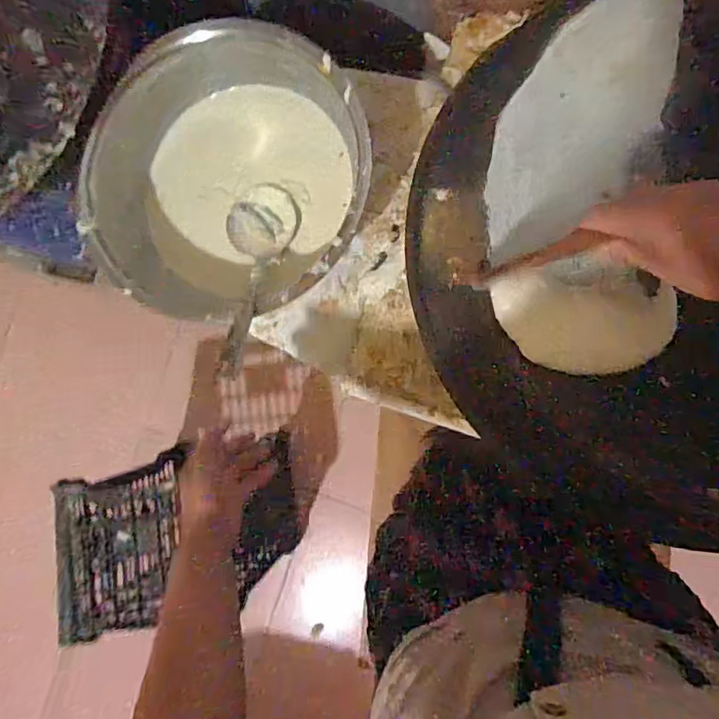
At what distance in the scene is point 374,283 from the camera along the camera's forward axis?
2.557ft

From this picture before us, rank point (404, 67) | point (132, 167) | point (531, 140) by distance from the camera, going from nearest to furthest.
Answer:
point (531, 140) → point (132, 167) → point (404, 67)

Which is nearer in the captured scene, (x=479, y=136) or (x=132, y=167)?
(x=479, y=136)

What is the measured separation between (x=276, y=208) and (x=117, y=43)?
11.59 inches

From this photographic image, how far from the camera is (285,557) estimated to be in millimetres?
1291

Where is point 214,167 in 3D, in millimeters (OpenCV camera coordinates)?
(-219, -297, 789)

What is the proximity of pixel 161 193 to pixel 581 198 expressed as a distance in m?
0.59

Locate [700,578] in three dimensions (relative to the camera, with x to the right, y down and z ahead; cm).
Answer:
(44.8, 28.0, 70.7)

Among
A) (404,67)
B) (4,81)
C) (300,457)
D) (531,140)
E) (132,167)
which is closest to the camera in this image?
(531,140)

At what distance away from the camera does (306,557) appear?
1289mm

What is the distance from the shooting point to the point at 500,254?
0.47 meters

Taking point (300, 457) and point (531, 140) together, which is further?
point (300, 457)

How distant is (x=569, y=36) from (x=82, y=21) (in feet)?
1.93

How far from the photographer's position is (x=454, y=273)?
0.48m

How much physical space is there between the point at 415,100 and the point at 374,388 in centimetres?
45.0

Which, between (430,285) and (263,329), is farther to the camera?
(263,329)

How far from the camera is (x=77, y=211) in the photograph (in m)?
0.70

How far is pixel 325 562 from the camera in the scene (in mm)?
1283

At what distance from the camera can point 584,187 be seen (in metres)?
0.46

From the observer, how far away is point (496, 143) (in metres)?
0.47

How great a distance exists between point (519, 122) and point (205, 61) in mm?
531

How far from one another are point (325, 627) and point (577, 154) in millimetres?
1156

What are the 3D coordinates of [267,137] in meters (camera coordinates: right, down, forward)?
(-0.140, -0.346, 0.791)
